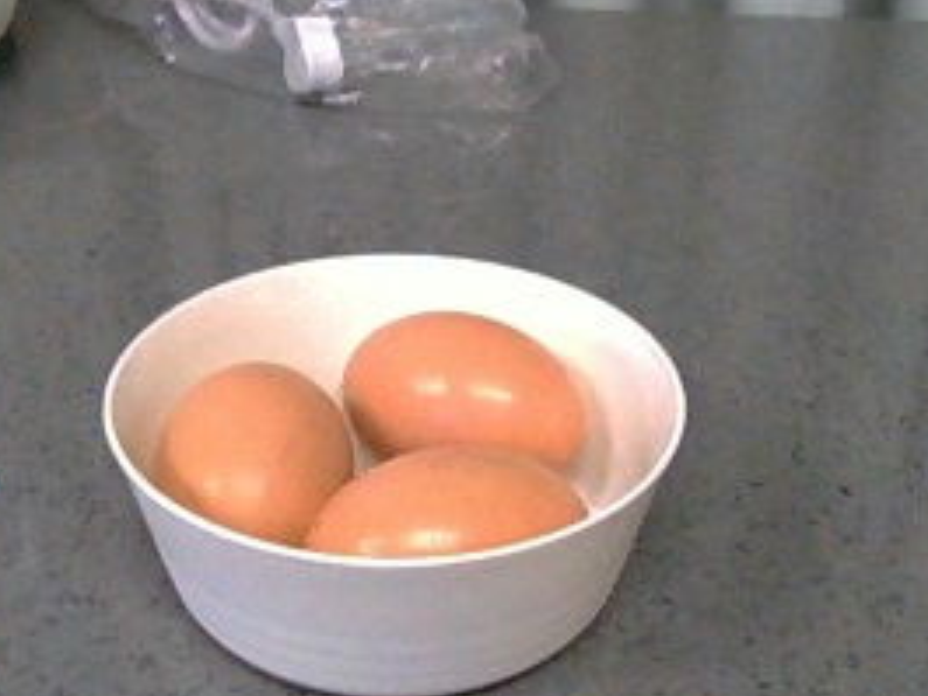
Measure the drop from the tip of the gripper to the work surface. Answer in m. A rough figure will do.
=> 0.13
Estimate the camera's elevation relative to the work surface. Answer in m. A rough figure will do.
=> 0.20
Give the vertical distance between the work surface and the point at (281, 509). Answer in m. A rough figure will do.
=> 0.03
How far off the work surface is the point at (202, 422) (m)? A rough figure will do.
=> 0.04
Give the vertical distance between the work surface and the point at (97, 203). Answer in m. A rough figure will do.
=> 0.00
